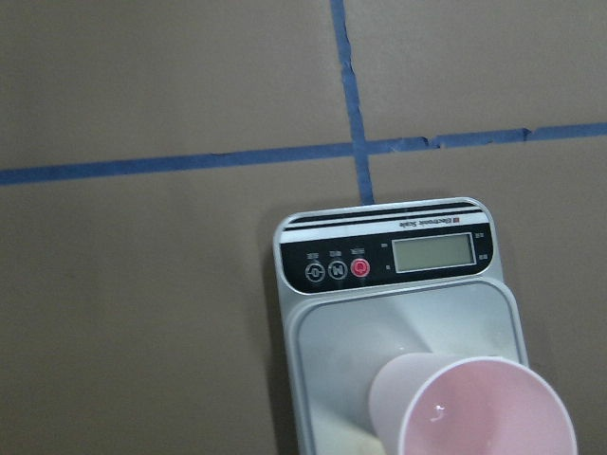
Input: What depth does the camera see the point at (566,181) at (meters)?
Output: 0.328
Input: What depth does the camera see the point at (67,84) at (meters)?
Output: 0.293
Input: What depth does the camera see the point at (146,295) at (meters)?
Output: 0.284
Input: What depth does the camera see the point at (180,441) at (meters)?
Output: 0.277
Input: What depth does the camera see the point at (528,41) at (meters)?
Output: 0.335
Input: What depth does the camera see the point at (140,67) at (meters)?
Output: 0.300
